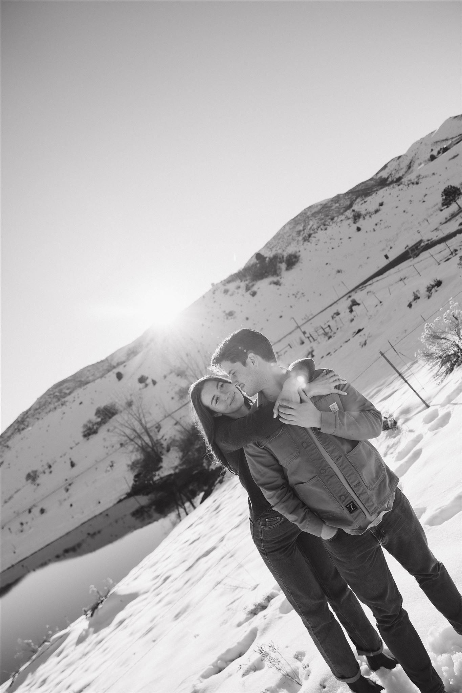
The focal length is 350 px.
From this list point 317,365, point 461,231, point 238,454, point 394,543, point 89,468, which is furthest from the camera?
point 89,468

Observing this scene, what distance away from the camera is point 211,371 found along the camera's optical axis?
2.28 m

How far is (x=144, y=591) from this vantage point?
21.5 ft

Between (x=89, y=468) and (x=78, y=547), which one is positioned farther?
(x=89, y=468)

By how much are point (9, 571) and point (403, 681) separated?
26142mm

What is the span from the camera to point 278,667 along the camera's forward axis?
263 cm

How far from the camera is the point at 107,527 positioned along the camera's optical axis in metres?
17.8

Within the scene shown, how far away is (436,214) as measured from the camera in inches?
1132

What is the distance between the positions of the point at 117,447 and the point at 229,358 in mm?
29288

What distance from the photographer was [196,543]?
712cm

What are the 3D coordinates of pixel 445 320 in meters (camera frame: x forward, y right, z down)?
(6.03, 3.72, -0.45)

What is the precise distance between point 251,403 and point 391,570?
200cm

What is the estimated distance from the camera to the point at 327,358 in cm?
1525

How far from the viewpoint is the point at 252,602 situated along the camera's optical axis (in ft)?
12.1

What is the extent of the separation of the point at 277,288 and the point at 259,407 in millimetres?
37057

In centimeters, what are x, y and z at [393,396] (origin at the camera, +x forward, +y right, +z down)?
(671, 313, 96)

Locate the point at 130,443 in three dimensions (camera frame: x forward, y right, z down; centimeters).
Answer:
(2659, -766, 739)

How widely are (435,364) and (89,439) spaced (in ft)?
110

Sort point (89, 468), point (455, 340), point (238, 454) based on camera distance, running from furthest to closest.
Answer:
point (89, 468), point (455, 340), point (238, 454)

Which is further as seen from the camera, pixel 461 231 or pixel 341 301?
pixel 341 301

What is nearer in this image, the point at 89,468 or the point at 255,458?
the point at 255,458

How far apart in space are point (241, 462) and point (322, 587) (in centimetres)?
96

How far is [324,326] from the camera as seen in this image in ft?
76.3
